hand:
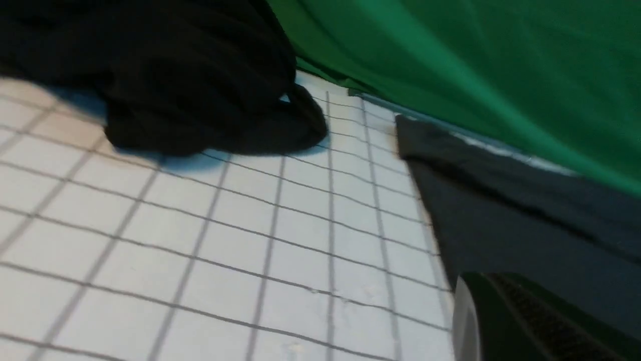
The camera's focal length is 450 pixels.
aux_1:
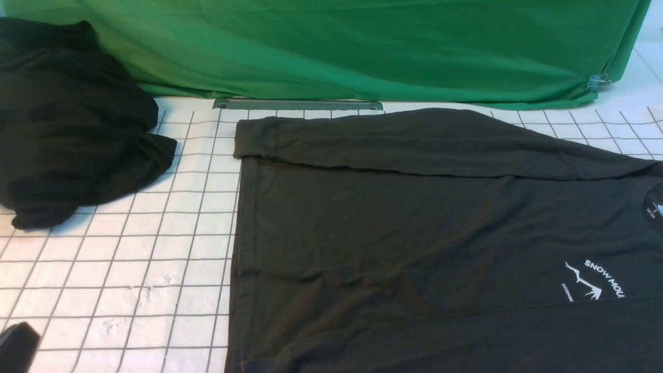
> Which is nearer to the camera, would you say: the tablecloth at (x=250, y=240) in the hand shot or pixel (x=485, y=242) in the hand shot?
The tablecloth at (x=250, y=240) in the hand shot.
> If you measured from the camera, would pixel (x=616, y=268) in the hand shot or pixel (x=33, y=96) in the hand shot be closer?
Pixel (x=33, y=96) in the hand shot.
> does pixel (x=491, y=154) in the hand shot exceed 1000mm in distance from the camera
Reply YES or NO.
NO.
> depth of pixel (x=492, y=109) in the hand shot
641mm.
